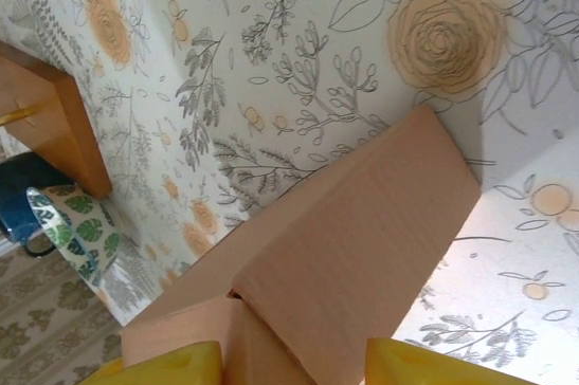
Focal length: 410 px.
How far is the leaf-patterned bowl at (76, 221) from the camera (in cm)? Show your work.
Real span ≈ 9.4 cm
Edge pixels: (50, 187), (109, 264)
Apparent span = sqrt((109 - 50)^2 + (264 - 187)^2) = 97 px
Depth = focal length * real span / apparent span = 410 * 9.4 / 97 = 39.7 cm
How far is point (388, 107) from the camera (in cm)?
16.2
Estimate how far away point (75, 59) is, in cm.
32.1
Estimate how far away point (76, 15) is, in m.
0.284
